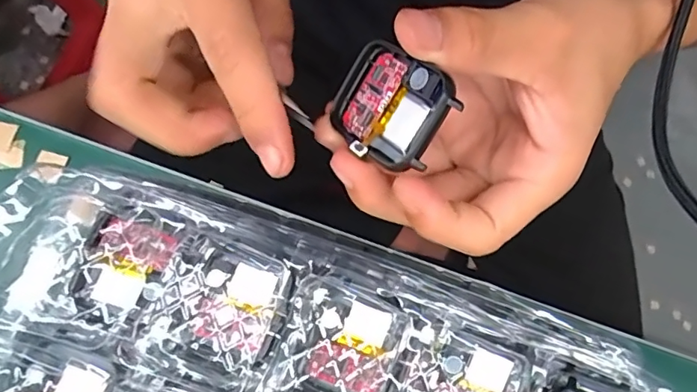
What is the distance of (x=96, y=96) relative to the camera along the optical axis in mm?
184

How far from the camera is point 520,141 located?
7.89 inches

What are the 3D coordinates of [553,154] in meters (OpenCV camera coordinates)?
(0.077, -0.015, 0.190)

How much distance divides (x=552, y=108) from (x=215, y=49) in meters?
0.12

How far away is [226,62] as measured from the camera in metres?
0.18

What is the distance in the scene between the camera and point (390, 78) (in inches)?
7.24

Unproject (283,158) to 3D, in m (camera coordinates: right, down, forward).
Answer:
(-0.022, -0.013, 0.182)

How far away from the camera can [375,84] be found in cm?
18.7

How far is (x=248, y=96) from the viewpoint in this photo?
0.18m

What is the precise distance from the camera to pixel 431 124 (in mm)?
169

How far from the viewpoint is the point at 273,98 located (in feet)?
0.59

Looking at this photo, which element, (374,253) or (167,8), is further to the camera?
(374,253)

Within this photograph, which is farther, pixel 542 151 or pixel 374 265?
pixel 374 265

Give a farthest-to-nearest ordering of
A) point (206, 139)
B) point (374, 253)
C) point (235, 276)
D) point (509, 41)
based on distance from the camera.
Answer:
point (374, 253) > point (235, 276) > point (206, 139) > point (509, 41)

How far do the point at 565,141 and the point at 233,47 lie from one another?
124 mm

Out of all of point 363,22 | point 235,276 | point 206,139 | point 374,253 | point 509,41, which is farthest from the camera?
point 363,22

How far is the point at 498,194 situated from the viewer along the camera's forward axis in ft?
0.62

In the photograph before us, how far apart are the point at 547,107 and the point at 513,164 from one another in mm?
24

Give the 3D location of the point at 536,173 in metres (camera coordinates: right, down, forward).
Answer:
(0.070, -0.008, 0.189)

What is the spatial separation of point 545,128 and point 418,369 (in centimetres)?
10.5

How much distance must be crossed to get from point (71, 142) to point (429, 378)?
0.22m

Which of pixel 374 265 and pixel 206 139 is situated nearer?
pixel 206 139

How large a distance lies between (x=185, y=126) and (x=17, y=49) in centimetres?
121.5
